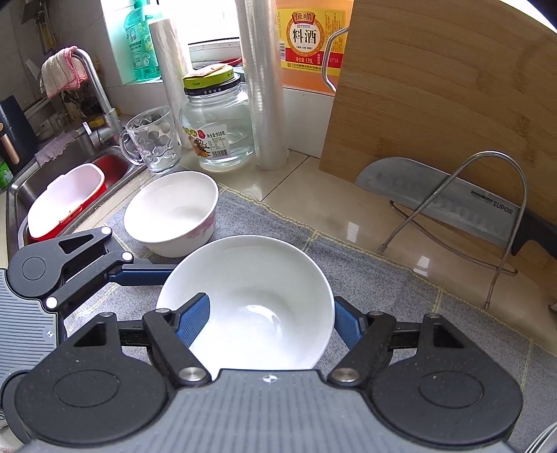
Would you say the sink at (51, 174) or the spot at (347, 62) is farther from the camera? sink at (51, 174)
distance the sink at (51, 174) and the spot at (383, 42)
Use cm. 95.0
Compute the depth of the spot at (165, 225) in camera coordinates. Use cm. 30.5
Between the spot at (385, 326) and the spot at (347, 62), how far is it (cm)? 24.2
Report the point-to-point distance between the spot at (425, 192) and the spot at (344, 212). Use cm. 11.2
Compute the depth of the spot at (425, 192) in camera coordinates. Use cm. 20.6
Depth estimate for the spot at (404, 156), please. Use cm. 21.0
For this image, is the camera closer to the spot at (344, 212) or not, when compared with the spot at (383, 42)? no
